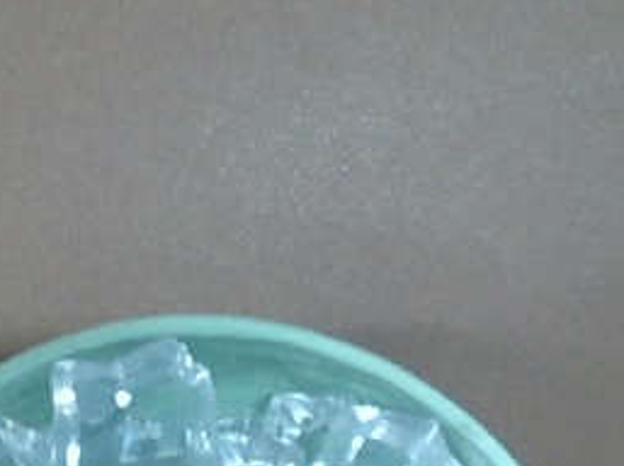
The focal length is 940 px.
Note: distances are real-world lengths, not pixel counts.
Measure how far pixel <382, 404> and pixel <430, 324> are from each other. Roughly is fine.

approximately 5 centimetres

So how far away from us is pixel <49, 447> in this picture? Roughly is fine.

approximately 15 centimetres

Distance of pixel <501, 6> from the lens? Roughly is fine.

approximately 21 centimetres

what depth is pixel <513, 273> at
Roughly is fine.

approximately 21 centimetres

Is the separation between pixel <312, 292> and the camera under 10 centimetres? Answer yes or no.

no

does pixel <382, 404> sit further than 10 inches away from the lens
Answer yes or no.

no

